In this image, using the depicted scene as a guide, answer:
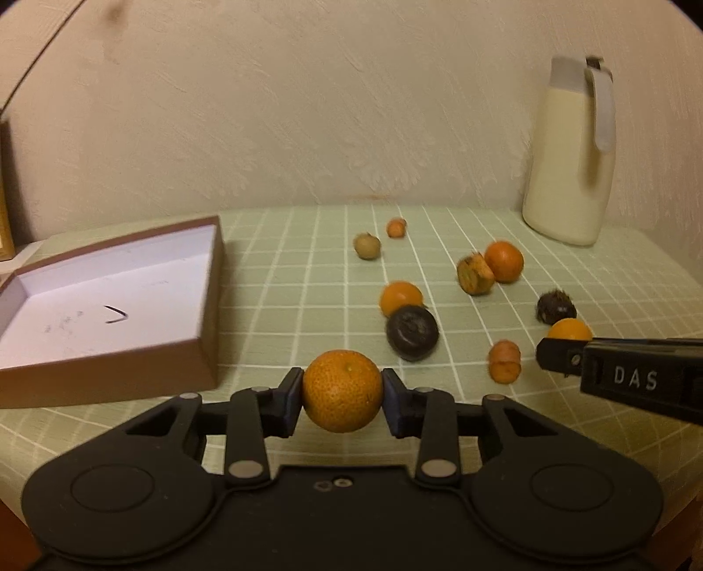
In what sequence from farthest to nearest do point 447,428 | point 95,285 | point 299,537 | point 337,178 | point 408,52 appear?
1. point 337,178
2. point 408,52
3. point 95,285
4. point 447,428
5. point 299,537

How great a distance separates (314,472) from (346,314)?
0.206m

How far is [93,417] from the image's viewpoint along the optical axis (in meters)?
0.169

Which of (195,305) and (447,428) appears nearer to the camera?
(447,428)

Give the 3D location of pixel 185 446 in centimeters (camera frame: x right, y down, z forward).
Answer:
(-4.0, 3.7, 6.8)

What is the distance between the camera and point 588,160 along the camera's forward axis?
0.988 feet

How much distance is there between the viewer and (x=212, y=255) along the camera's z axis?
0.262 m

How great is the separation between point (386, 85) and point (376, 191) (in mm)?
165

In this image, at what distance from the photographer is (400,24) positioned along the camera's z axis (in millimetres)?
332

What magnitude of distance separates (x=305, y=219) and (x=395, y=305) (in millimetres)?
230

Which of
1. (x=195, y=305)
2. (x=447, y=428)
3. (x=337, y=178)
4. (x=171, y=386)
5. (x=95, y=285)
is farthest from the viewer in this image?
(x=337, y=178)

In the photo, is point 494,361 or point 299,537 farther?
point 494,361

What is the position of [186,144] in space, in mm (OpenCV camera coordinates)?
(-247, -238, 426)

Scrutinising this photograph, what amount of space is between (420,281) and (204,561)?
0.951 ft

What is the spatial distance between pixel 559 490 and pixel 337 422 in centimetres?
9.2

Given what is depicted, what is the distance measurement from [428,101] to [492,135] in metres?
0.115

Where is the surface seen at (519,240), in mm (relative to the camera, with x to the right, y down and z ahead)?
(227, -74, 379)

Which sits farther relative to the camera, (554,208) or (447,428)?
(554,208)

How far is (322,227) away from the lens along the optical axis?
402mm

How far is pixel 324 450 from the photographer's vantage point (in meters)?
0.166

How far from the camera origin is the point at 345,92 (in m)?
0.395

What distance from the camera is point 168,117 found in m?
0.397

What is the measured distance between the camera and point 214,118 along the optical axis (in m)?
0.408
